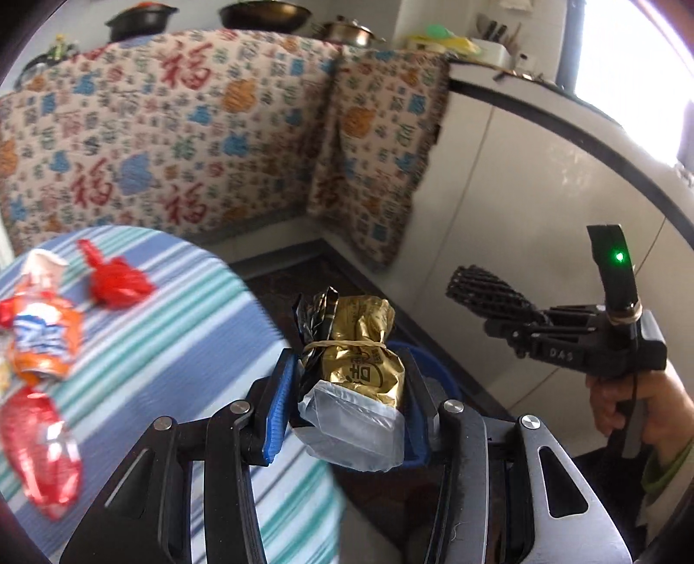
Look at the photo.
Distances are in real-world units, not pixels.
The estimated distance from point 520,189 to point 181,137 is 70.6 cm.
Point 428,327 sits 74.1 cm from the camera.
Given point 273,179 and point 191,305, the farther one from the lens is point 273,179.
